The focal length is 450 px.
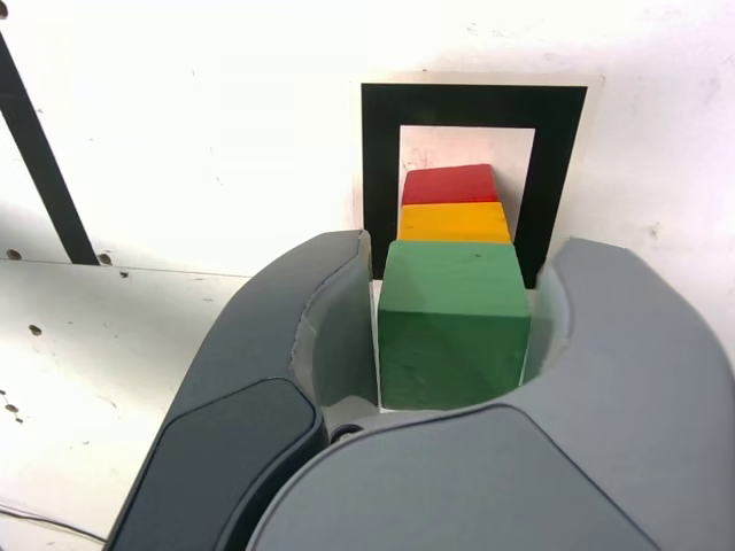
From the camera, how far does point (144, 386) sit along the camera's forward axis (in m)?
0.34

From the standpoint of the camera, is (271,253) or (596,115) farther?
(271,253)

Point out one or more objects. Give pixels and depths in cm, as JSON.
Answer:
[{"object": "small matte green cube", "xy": [455, 356], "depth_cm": 12.1}]

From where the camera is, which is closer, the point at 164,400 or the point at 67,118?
the point at 67,118

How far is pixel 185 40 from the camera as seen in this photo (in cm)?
20.0

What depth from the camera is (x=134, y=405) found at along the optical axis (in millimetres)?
359

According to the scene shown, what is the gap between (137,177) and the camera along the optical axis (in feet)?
0.79

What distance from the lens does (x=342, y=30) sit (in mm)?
189

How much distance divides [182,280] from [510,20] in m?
0.23

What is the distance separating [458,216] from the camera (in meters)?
0.17

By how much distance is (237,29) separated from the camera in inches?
7.64

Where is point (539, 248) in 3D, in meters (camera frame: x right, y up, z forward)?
(0.091, 0.014, 0.233)

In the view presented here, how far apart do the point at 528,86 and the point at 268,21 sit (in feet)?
0.38

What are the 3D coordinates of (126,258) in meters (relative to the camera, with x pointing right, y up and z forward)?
(-0.146, 0.011, 0.274)

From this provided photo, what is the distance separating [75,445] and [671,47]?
513mm

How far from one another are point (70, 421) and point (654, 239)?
0.46 metres

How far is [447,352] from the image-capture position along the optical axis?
12.1cm

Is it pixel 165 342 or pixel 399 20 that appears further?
pixel 165 342
